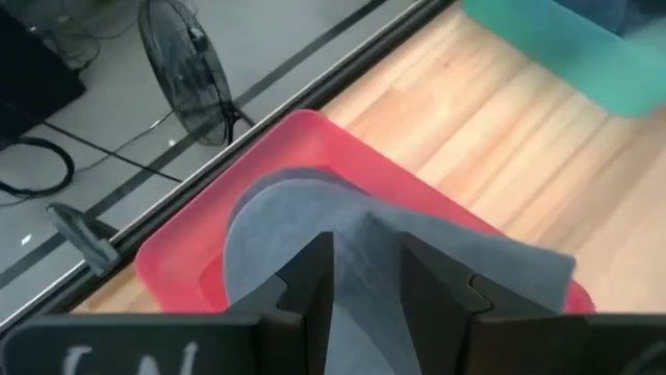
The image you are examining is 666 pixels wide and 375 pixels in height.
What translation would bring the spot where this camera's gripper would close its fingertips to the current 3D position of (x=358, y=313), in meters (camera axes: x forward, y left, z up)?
(0.069, -0.002, -0.046)

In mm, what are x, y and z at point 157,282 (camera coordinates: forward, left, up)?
(262, 139, -72)

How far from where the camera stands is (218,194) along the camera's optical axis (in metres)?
0.28

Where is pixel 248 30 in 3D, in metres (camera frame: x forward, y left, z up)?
(1.910, 0.500, 0.911)

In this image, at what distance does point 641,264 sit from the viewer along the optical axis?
0.852 feet

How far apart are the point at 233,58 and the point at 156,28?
0.66 meters

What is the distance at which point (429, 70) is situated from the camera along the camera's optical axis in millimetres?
393

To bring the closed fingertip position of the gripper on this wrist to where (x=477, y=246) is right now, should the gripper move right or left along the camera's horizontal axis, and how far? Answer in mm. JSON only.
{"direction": "right", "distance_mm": 65}

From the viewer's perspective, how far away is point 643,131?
31.3 centimetres

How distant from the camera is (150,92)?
173.6 cm

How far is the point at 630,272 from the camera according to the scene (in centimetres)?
25.8

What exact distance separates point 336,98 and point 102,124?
1743mm

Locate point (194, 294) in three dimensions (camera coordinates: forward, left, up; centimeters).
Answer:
(28.5, 12.0, -8.8)

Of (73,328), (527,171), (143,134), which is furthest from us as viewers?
(143,134)

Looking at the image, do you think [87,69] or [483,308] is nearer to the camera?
[483,308]

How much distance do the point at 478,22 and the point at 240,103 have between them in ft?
4.52

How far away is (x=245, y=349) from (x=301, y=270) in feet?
0.14

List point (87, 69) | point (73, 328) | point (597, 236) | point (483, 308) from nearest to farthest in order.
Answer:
point (73, 328) < point (483, 308) < point (597, 236) < point (87, 69)

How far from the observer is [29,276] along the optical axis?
131.6 cm

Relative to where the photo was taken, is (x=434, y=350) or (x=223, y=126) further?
(x=223, y=126)

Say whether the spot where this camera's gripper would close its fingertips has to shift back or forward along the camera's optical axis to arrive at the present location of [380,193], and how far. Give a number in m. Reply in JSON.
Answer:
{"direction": "forward", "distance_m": 0.183}

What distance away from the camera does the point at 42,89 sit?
1.70 metres

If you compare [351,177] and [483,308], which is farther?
[351,177]

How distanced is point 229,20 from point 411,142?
2028 millimetres

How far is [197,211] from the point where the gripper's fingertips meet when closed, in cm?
21.0

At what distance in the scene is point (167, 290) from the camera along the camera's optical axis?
0.874 feet

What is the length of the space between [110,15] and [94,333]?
2.85 metres
